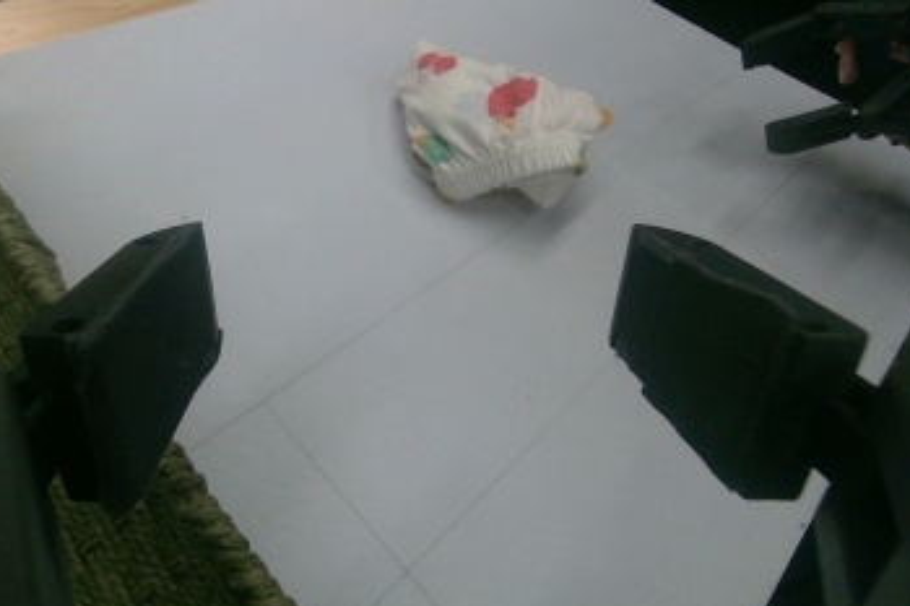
Operator: how wide would u say the cloth at pixel (503, 128) is
Robot: 11.4 cm.
